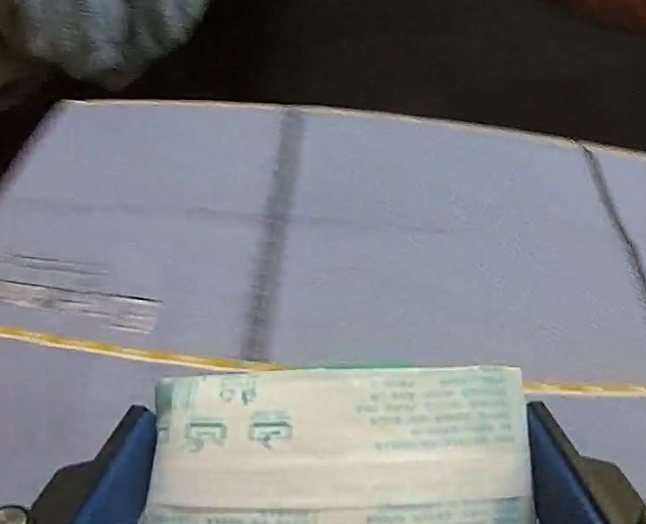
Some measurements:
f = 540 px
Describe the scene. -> A gripper with blue-lined jaws holds a pale packet with green print above a bluish-grey surface. The surface has dark stripes and yellow lines across it. The area beyond it is dark, with some light blue-grey fabric at the top left.
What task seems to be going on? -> Moving a printed packet with a gripper
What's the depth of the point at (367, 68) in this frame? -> Its depth is about 63.8 centimeters.
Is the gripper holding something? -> Yes, it is holding a pale packet with green print.
